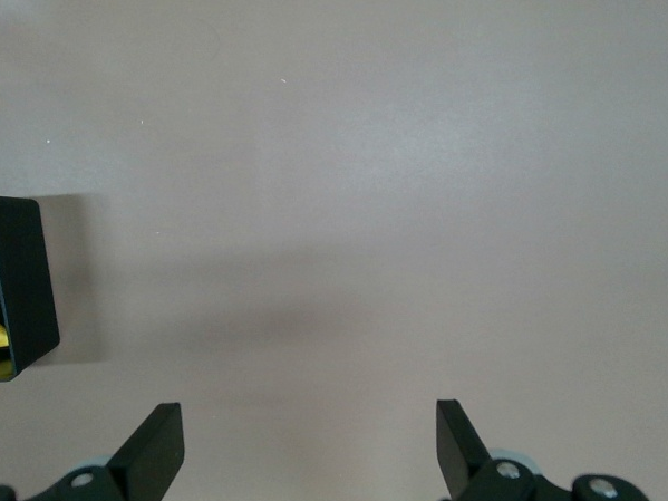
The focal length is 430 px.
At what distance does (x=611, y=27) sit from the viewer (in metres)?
0.563

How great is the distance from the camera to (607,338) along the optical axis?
62.1 centimetres

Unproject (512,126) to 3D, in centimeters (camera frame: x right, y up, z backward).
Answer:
(24.4, 17.0, -58.6)

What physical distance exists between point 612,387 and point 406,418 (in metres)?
0.310

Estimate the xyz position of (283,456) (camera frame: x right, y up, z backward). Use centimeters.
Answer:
(-7.8, -32.0, -66.5)

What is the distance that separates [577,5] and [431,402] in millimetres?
585

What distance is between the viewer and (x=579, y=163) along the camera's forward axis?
589 millimetres

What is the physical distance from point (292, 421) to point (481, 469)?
594 millimetres

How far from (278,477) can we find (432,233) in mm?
444

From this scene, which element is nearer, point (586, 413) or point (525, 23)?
point (525, 23)

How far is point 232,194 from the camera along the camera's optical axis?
61.3cm

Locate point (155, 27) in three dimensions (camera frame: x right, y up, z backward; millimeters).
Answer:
(-243, 304, -586)

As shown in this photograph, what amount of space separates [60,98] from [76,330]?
337 millimetres

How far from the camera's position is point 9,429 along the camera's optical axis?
2.216 ft

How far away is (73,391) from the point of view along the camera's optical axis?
663 millimetres

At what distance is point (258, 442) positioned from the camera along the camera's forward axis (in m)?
0.663

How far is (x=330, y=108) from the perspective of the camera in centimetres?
59.1

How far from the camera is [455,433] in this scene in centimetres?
12.3

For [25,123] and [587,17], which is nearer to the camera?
[587,17]

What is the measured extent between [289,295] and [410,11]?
1.385ft
